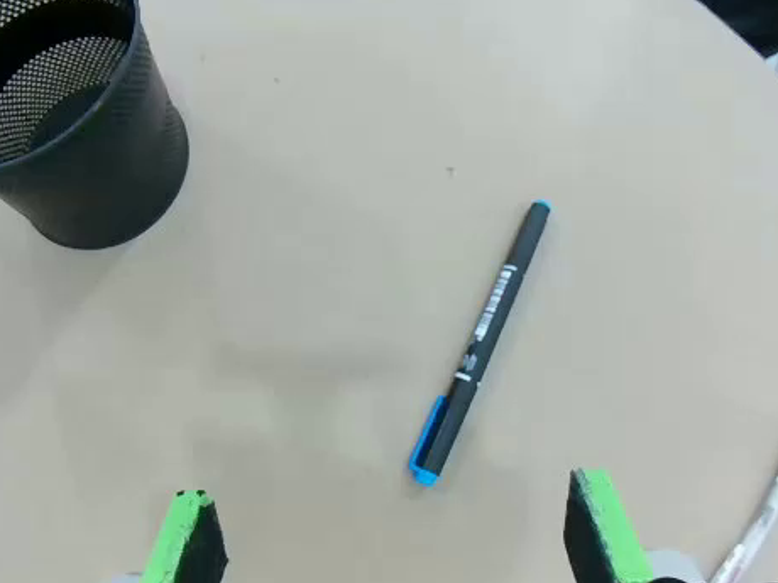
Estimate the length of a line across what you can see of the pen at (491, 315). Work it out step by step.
Physical size ~ 13.1 cm
Edge pixels: (418, 480), (542, 202)
Apparent size = sqrt((542 - 418)**2 + (480 - 202)**2) = 304 px
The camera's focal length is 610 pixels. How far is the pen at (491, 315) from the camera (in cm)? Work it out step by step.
Distance from the camera = focal length * physical size / apparent size = 610 * 13.1 / 304 = 26.3 cm
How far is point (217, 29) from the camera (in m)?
0.253
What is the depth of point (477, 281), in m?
0.259
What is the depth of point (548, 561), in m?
0.253
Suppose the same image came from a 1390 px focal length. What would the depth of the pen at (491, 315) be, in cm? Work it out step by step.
Distance from the camera = focal length * physical size / apparent size = 1390 * 13.1 / 304 = 59.9 cm
